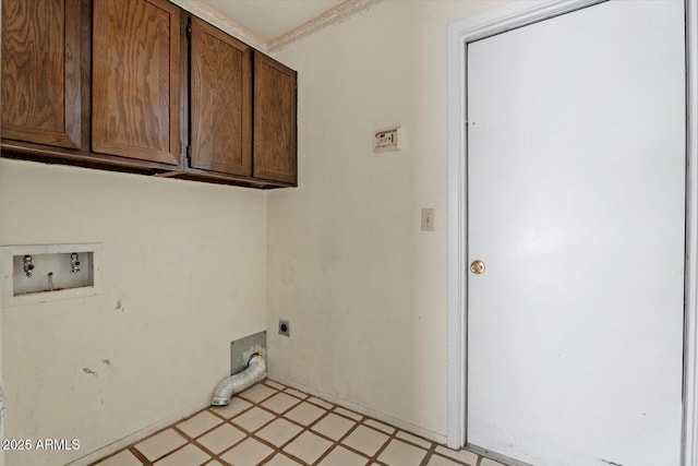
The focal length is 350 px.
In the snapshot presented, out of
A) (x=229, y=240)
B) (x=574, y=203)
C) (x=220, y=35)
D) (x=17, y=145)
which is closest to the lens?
(x=17, y=145)

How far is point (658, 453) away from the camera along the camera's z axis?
1.35 m

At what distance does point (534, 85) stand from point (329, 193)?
1169 mm

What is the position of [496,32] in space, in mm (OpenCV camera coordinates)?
(683, -927, 1628)

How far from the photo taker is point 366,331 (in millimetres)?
1979

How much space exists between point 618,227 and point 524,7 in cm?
101

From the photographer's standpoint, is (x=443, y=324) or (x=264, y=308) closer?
(x=443, y=324)

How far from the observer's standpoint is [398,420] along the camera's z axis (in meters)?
1.86

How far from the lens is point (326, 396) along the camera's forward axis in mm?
2135

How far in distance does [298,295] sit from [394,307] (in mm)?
693

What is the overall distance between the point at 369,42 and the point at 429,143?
0.70 metres

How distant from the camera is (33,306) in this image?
145 centimetres

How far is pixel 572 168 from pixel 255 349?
2096 millimetres

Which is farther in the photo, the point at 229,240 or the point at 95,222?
the point at 229,240

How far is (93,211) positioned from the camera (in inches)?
63.5

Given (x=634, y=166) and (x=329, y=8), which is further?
(x=329, y=8)

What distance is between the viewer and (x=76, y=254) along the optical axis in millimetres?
1580

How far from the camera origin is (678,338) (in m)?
1.32

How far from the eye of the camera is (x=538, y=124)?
5.07ft

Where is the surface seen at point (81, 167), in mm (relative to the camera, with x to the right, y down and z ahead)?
(-1196, -292, 1574)

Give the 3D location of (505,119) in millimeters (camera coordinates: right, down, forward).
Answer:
(718, -520, 1617)

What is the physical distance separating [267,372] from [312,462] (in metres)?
0.94

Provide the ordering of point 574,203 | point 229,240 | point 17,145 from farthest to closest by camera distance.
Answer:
point 229,240 > point 574,203 > point 17,145
